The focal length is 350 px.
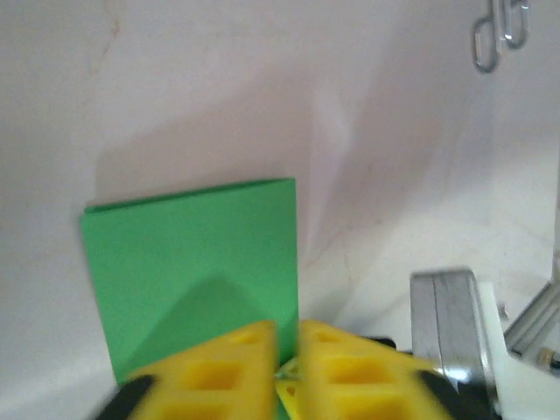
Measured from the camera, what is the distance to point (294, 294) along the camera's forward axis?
8.02 inches

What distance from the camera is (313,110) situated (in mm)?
195

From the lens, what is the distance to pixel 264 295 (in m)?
0.190

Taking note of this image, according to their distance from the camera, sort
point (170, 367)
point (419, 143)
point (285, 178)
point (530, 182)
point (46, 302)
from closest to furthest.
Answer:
point (170, 367)
point (46, 302)
point (285, 178)
point (419, 143)
point (530, 182)

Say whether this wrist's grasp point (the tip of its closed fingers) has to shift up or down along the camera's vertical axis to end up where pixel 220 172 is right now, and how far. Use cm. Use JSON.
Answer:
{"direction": "up", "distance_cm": 5.2}

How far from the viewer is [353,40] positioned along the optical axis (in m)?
0.208

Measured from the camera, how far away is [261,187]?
180mm

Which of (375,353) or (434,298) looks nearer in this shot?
(375,353)

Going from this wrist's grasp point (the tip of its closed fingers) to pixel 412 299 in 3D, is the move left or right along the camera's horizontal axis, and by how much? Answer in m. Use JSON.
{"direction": "right", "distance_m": 0.050}

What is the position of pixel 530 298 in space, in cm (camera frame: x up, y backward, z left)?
(-12.7, -48.6, -35.7)

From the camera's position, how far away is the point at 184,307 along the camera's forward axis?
0.162m

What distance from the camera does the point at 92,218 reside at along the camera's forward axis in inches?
5.21

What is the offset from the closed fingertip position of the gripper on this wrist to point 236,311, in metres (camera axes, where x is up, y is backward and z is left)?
(-0.019, -0.087, 0.025)

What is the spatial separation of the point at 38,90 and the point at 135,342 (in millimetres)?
106

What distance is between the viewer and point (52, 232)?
0.413 feet

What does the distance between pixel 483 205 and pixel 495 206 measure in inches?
1.23

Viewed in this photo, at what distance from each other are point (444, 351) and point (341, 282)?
114 millimetres

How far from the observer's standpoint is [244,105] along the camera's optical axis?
16.8 cm

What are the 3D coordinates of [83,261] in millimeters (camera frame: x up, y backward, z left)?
(-20, -133, 77)

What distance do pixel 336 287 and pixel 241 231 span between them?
86mm

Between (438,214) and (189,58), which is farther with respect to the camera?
(438,214)

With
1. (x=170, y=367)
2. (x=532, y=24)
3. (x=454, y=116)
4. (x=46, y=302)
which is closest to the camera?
(x=170, y=367)

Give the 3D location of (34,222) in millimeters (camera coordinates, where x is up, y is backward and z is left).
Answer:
(-5, -122, 88)

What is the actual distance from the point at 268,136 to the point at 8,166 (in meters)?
0.109

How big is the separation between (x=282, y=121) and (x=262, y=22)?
0.159 feet

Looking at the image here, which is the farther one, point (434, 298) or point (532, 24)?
point (532, 24)

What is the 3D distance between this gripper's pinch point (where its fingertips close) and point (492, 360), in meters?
0.069
